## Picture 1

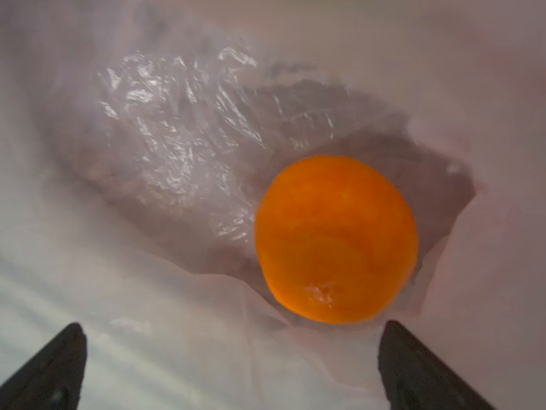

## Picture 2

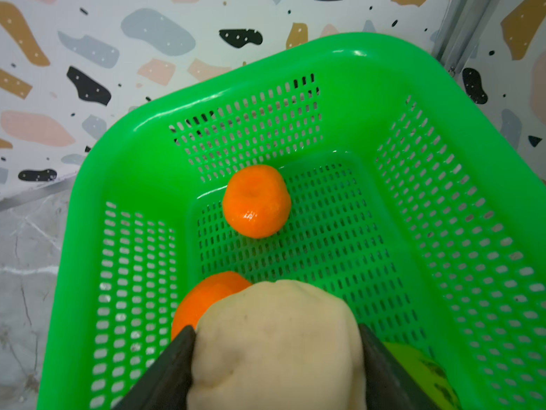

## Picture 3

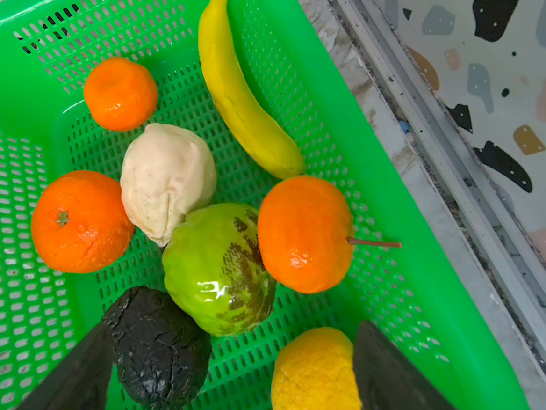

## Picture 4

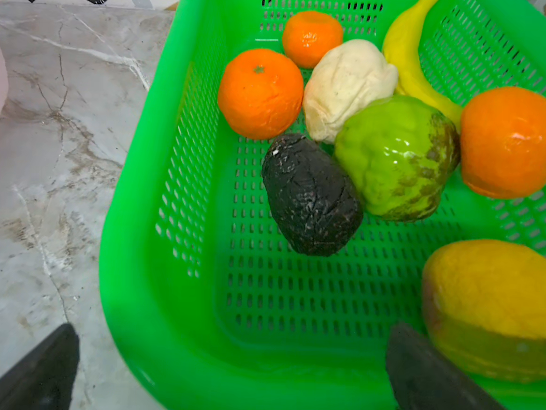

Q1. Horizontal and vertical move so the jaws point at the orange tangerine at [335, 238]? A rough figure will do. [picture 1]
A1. right: 4cm and up: 1cm

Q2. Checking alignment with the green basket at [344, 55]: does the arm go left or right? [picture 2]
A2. right

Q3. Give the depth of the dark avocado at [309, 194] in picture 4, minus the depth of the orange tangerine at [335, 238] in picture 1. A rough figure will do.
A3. 6cm

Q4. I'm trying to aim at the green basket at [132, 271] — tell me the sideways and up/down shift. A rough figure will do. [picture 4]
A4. left: 4cm and up: 0cm

